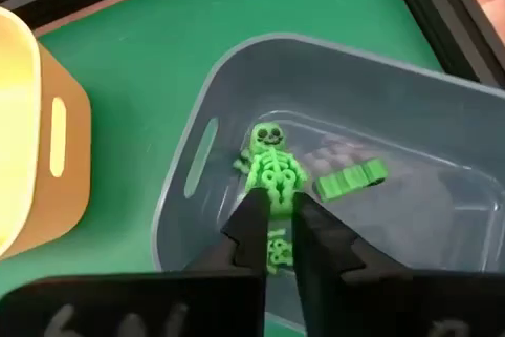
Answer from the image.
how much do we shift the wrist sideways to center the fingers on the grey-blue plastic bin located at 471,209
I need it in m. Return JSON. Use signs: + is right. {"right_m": 0.105}
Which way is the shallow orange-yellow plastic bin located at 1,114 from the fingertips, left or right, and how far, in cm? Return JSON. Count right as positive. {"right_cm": -15.1}
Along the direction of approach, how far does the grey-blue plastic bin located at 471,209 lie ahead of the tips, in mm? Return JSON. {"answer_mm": 58}
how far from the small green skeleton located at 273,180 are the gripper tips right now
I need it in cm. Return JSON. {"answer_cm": 1.3}
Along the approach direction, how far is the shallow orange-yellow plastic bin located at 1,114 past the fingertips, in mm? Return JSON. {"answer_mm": 91}
